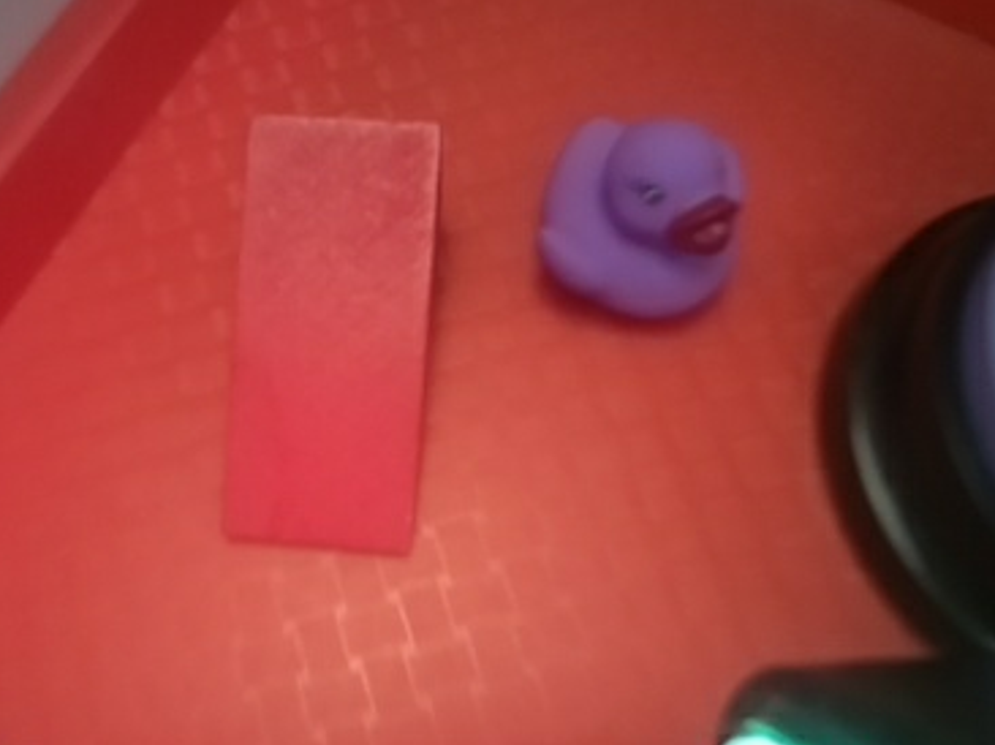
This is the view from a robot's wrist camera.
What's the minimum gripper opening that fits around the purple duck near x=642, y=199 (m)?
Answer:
Probably around 0.030 m.
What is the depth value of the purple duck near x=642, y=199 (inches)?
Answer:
5.4 in or so.
